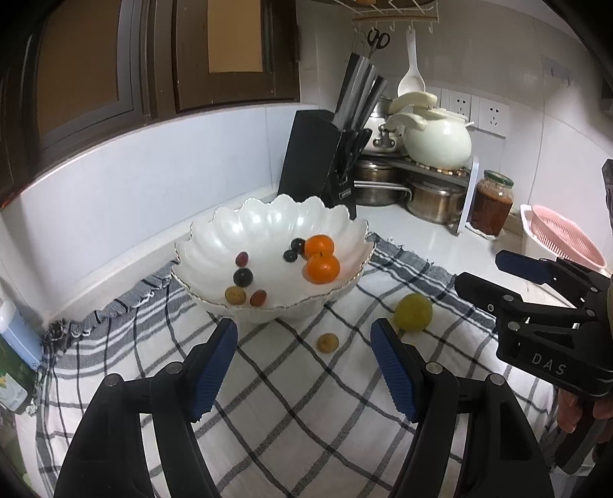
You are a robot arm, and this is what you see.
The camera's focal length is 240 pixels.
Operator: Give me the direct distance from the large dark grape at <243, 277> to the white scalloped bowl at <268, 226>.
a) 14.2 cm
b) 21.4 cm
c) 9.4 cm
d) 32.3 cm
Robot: a)
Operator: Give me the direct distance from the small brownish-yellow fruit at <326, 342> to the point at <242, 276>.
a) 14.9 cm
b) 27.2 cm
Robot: a)
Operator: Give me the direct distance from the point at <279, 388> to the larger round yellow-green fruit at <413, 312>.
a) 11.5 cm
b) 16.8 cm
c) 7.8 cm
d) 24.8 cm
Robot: b)
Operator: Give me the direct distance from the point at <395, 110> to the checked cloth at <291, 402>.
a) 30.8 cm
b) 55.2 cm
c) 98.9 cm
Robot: b)
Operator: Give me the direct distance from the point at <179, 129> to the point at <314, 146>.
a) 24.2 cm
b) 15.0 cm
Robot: a)
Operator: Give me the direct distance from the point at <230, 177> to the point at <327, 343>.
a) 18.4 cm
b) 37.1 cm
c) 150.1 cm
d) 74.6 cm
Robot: b)
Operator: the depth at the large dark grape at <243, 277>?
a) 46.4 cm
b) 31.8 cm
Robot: b)
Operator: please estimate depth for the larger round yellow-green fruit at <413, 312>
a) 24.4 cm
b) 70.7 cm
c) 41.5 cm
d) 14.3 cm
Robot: a)
